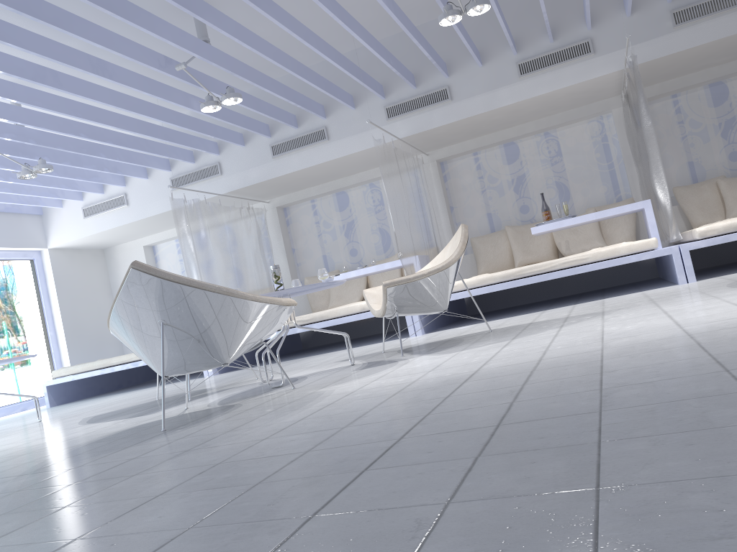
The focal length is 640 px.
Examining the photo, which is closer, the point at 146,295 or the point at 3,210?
the point at 146,295

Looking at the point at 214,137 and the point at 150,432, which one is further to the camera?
the point at 214,137

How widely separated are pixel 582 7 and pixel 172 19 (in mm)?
3753

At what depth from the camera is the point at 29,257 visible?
8.28 metres

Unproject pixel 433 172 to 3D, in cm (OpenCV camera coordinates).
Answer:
(78, -124, 760)

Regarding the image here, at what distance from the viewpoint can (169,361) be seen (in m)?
3.05

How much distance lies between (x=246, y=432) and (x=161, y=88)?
4.13m

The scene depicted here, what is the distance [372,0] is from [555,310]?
3.24 meters

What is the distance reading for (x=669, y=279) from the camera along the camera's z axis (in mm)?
5624

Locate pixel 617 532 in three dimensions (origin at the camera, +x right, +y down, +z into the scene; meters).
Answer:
(0.30, 0.31, 0.77)

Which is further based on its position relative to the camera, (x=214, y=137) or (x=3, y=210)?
(x=3, y=210)

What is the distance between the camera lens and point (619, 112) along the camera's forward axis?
6867mm

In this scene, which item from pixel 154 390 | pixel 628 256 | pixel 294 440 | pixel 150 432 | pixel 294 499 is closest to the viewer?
pixel 294 499

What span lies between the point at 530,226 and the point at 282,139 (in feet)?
9.70

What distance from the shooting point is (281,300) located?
3138 millimetres

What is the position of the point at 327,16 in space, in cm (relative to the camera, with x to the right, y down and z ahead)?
(-39, -243, 597)

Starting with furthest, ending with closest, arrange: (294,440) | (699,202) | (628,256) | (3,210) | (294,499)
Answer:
(3,210) → (699,202) → (628,256) → (294,440) → (294,499)

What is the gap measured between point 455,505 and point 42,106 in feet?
17.2

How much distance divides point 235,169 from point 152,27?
3.11 meters

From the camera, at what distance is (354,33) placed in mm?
4986

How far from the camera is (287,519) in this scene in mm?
1111

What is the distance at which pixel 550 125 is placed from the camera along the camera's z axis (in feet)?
23.4

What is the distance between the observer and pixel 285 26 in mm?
4631
